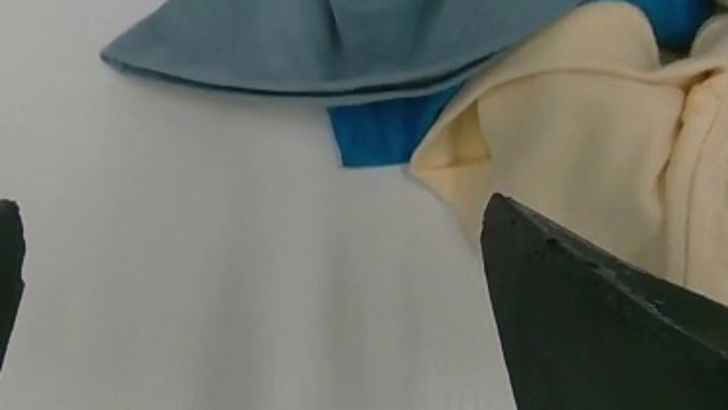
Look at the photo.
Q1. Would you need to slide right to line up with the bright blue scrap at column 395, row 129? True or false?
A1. True

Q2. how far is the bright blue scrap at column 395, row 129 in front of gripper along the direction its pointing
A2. Around 3.8 in

